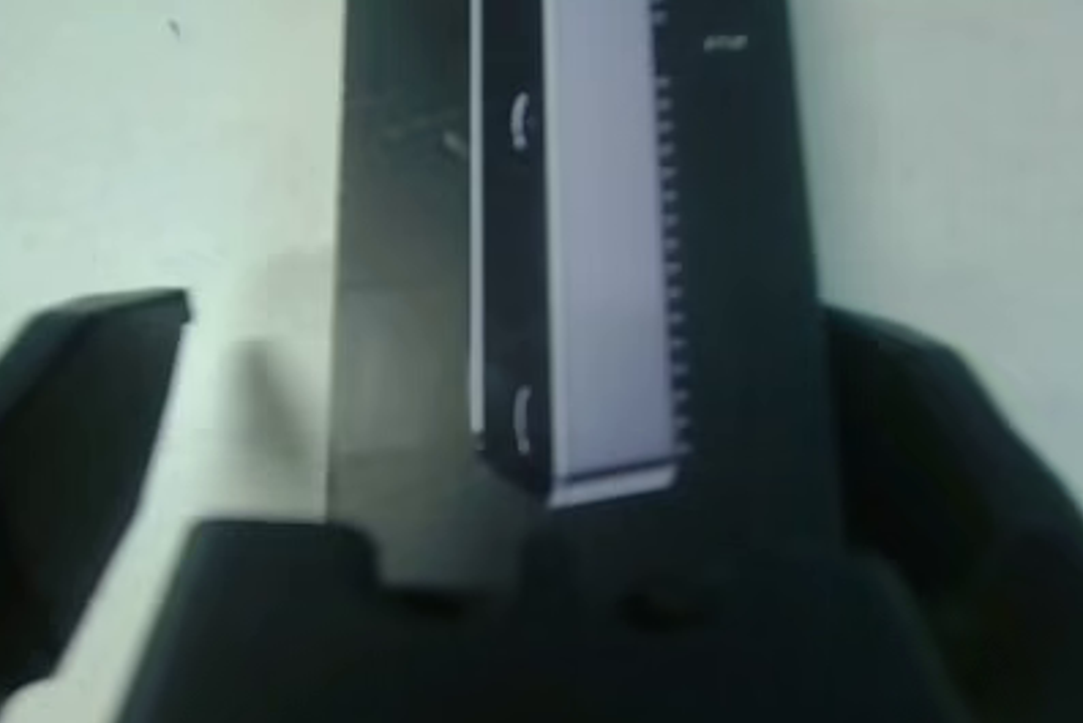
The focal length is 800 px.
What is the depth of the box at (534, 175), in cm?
9.6
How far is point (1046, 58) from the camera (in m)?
0.116
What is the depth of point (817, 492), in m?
0.083
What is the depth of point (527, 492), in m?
0.085
